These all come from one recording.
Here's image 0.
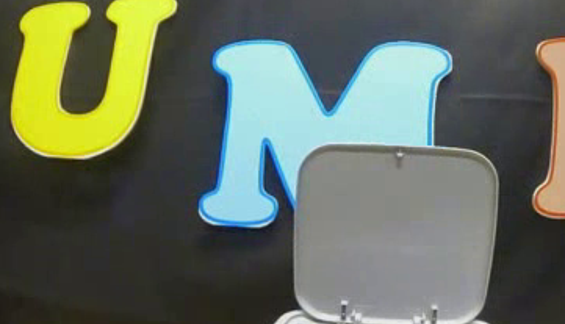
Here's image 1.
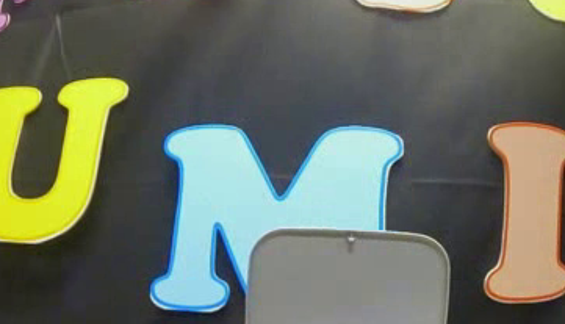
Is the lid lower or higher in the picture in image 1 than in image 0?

Lower.

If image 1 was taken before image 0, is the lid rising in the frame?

Yes.

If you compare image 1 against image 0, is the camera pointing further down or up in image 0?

Down.

